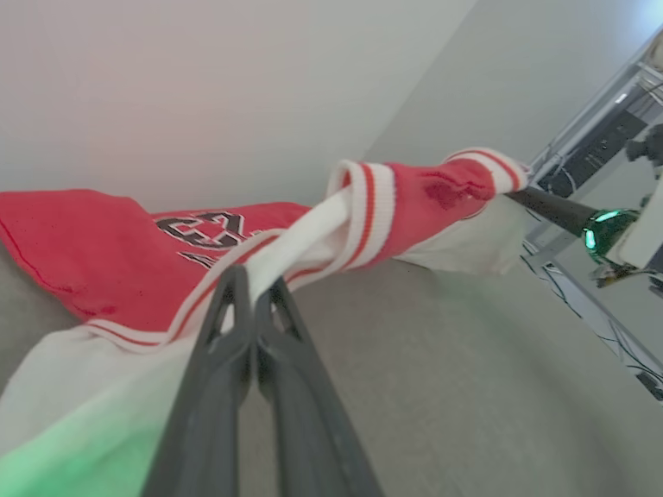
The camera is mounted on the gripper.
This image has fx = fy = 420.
**What distance separates the spot at pixel (448, 395) from the camera?**
Around 401 mm

**For the spot at pixel (425, 417) and the spot at pixel (402, 303), whose distance to the camera is larger?**
The spot at pixel (402, 303)

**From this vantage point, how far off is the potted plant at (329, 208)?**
No potted plant in this image

**Find the grey fabric worktop. Give the pixel, then the depth in millimeters.**
(478, 399), 418 mm

